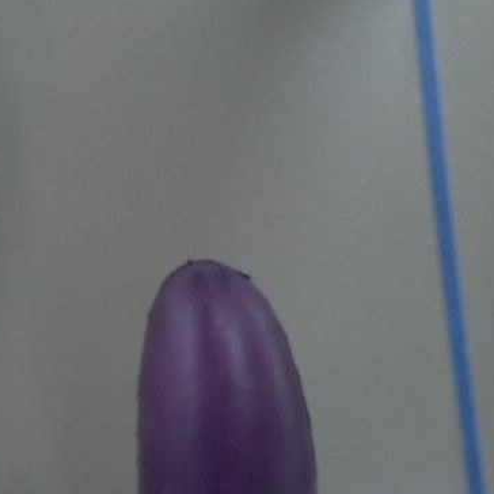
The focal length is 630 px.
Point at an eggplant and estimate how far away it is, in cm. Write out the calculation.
Location: (225, 455)
Edge pixels: (139, 420), (308, 420)
Size in pixels = 308 − 139 = 169 px
Real size ≈ 3.8 cm
Depth = focal length × real size ÷ size in pixels = 630 × 3.8 ÷ 169 = 14.2 cm
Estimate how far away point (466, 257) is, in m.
0.355
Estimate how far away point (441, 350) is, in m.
0.354
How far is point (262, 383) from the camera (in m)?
0.136
